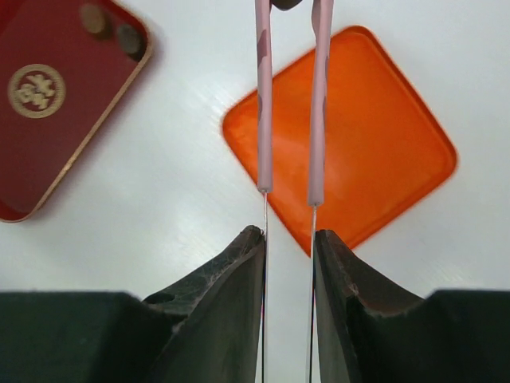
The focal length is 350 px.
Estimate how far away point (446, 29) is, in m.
0.356
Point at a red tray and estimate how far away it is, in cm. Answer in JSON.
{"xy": [29, 48], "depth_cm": 34.7}
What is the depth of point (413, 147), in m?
0.352
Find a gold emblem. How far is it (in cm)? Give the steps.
Location: (36, 91)
Edges: (8, 91), (64, 91)
Size in pixels = 64 − 8 = 56 px
Actual size ≈ 5.8 cm
Depth = focal length × actual size / size in pixels = 350 × 5.8 / 56 = 36.2 cm
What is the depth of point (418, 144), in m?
0.352
